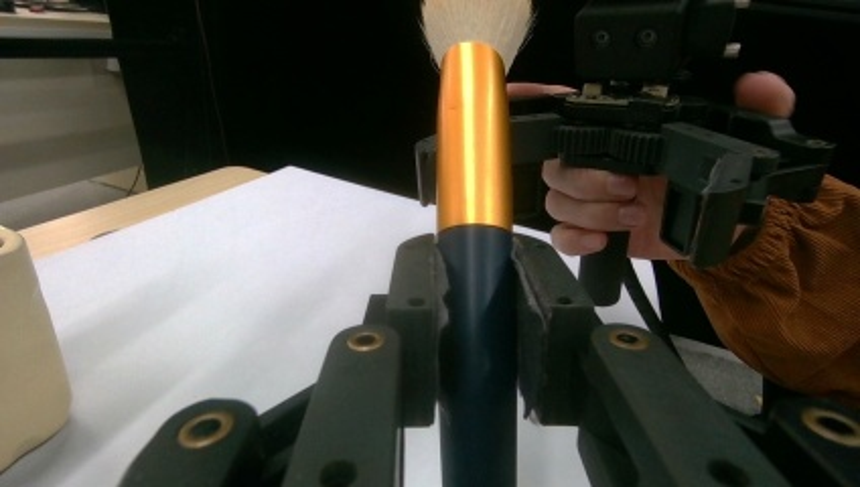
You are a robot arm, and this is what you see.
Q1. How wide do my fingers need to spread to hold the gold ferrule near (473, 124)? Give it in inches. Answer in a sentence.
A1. I'd estimate 0.6 inches.

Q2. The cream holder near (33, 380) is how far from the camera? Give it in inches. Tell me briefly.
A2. About 7.9 inches from the camera.

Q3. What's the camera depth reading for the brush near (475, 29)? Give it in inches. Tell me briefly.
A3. Close to 3.6 inches.

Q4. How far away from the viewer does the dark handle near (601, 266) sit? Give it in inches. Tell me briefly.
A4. Looks like 9.3 inches.

